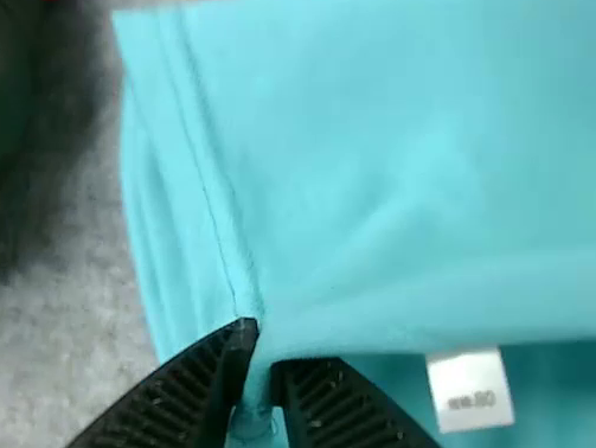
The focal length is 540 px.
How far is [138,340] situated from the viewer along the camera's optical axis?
0.156 meters

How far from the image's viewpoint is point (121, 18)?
156 mm

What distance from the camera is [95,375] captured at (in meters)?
0.155

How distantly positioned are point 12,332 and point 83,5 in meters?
0.102

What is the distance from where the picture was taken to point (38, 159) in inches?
6.44

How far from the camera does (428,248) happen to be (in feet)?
0.467

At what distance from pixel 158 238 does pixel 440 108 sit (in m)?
0.084

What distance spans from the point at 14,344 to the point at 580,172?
0.541ft

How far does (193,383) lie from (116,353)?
0.206ft

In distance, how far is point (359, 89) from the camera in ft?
0.486

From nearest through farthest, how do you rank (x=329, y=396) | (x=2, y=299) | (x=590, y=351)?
1. (x=329, y=396)
2. (x=590, y=351)
3. (x=2, y=299)

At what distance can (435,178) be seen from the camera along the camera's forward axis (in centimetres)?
14.4

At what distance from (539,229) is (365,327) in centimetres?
5.3

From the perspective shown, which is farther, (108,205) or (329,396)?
(108,205)

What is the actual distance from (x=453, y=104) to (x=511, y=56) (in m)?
0.020

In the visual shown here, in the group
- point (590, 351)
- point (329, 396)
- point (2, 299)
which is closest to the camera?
point (329, 396)

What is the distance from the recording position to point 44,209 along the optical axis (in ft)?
0.531

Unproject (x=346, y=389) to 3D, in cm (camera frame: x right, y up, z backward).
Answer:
(0.9, -3.2, -10.4)

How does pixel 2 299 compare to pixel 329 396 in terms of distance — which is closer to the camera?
pixel 329 396

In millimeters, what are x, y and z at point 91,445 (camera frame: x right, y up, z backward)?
(-33, -36, -85)

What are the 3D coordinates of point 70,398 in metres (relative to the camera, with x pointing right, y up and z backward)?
(-0.067, -0.051, -0.155)

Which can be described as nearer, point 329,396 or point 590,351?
point 329,396

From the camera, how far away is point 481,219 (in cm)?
14.3
